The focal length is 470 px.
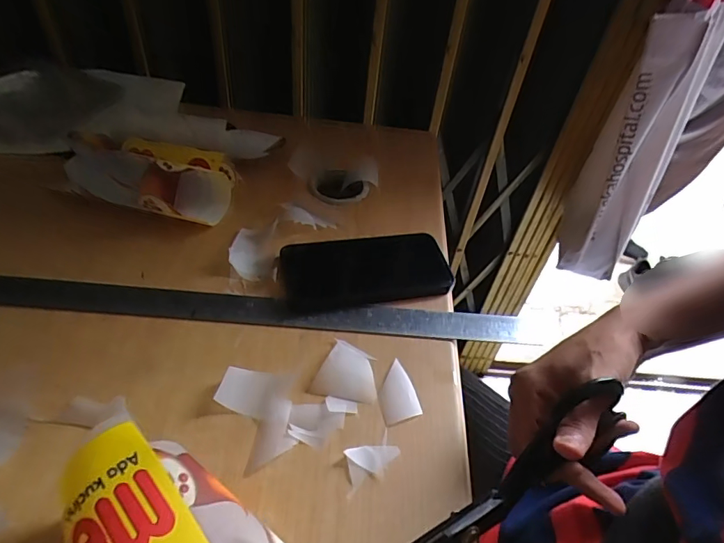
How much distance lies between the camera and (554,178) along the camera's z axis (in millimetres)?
823

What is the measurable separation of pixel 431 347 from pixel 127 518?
244mm

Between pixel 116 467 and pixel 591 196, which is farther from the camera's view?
pixel 591 196

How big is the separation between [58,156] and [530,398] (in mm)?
522

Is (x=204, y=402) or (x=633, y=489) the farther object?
(x=633, y=489)

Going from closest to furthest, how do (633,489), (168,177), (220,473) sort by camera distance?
(220,473) → (633,489) → (168,177)

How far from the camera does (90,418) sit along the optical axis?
1.059 feet

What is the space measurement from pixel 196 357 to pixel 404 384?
0.538 feet

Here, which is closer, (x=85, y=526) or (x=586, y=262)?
(x=85, y=526)

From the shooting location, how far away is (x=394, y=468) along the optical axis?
12.50 inches

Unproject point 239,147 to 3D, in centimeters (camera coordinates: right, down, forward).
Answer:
(-13.6, -13.8, 51.9)

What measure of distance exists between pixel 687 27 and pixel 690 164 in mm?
1109

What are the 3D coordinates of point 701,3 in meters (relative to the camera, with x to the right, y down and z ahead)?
(0.398, -0.315, 0.548)

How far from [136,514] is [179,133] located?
0.40m

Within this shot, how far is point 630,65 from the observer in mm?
675

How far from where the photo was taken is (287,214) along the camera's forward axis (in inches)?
18.50

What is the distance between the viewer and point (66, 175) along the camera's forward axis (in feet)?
1.62

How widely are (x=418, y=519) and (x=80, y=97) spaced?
61.0 centimetres

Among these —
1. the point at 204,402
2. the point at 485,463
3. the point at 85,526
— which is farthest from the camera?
the point at 485,463

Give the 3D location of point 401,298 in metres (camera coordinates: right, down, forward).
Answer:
(0.036, 0.025, 0.423)

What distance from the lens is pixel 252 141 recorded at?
1.689 feet

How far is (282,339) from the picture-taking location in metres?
0.38

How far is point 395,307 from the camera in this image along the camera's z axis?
1.367 feet
